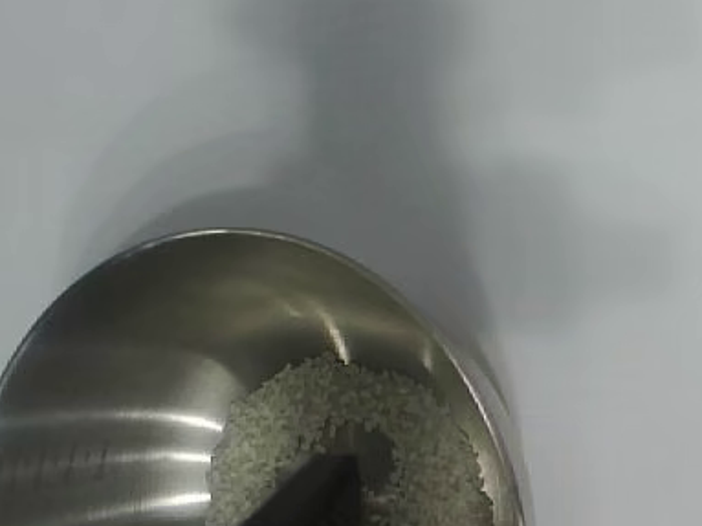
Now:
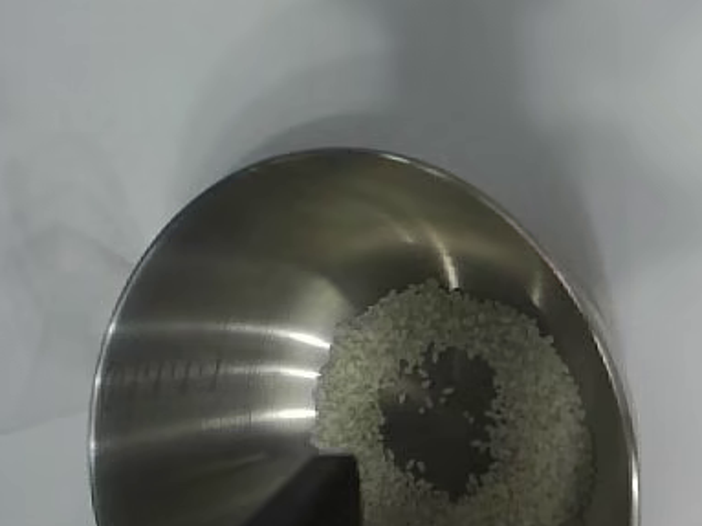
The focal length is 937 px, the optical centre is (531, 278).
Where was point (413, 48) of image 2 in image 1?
[302, 127]
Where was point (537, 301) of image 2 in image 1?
[430, 368]
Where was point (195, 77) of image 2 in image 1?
[80, 160]
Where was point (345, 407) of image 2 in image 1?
[240, 488]
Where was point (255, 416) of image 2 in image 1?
[145, 504]
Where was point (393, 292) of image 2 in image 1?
[288, 366]
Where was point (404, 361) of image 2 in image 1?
[301, 438]
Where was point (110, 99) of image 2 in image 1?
out of view
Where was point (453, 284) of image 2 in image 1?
[345, 358]
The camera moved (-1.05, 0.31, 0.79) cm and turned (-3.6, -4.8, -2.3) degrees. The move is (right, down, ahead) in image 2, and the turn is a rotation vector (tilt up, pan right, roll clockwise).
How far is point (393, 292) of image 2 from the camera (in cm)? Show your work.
Match in image 1: (288, 366)
Lens distortion: small
Corrected for the turn = (288, 366) rotated by (3.6, 4.8, 2.3) degrees = (369, 298)
Shift in x = 369 - 393 = -24 px
Pixels from centre = 369 - 531 = -162 px
Depth = (focal length * move right - pixels from centre * move ahead) / shift = (937 * (-1.05) - (-162) * 0.79) / (-24) = (-983.85 - (-127.98)) / (-24) = -855.87 / (-24) = 35.7 cm
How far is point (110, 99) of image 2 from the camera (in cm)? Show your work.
Match in image 1: out of view, so can't triangulate
Depth by eye ≈ 42.6 cm
